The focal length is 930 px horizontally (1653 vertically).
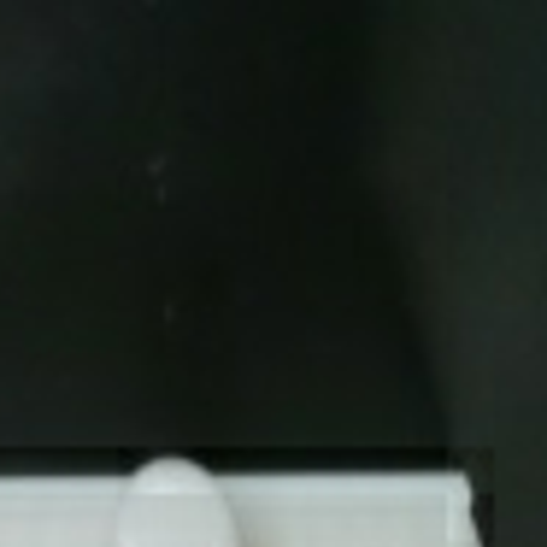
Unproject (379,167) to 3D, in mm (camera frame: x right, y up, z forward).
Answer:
(16, 9, 153)

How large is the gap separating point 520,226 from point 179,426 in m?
0.059

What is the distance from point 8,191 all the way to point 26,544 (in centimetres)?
3.5

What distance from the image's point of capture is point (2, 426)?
0.498 feet

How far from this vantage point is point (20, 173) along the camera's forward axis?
14.0cm

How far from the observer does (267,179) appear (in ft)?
0.490

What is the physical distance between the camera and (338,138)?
0.150 meters

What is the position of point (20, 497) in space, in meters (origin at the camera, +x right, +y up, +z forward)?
(-0.043, -0.022, 0.155)

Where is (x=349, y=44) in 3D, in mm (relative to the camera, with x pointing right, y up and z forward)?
(11, 19, 146)

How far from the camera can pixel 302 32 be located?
0.143m

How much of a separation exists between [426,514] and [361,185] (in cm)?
3.8

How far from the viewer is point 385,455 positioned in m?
0.170

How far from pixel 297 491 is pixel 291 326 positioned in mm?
18

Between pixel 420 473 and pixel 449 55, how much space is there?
45 millimetres

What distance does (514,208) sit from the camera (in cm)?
16.0

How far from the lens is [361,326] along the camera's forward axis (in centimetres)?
16.1

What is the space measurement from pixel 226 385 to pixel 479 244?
43 millimetres

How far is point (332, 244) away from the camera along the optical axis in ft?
0.509
